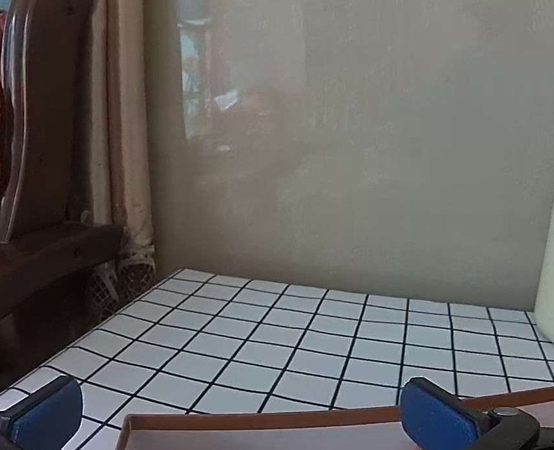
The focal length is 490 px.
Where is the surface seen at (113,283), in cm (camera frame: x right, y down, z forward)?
(-21.9, 7.7, 62.6)

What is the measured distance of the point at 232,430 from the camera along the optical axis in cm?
24.5

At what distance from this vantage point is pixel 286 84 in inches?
22.48

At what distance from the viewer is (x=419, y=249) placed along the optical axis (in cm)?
56.2

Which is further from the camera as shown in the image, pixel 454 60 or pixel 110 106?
pixel 110 106

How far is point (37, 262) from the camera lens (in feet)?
1.438

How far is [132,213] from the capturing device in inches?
24.25

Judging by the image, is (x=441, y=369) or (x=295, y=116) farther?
(x=295, y=116)

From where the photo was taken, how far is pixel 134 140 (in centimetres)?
60.1

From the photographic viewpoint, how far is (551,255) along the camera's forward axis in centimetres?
43.0

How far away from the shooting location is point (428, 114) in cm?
53.1

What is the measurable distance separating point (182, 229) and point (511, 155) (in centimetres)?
42.8

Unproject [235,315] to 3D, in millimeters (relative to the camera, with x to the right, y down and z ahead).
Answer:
(-42, 92, 488)

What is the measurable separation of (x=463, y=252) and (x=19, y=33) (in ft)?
1.861

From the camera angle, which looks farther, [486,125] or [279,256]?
[279,256]

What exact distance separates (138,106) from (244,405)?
1.362 ft

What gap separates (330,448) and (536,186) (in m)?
0.408

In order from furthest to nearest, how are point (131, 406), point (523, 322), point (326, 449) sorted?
point (523, 322)
point (131, 406)
point (326, 449)

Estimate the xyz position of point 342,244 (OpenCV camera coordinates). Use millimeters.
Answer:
(79, 24, 589)

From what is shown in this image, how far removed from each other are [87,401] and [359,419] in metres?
0.200

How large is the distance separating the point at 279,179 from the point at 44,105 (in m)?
0.295

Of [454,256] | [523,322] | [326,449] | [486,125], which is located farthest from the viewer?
[454,256]

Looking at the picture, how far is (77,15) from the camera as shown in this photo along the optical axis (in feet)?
1.742
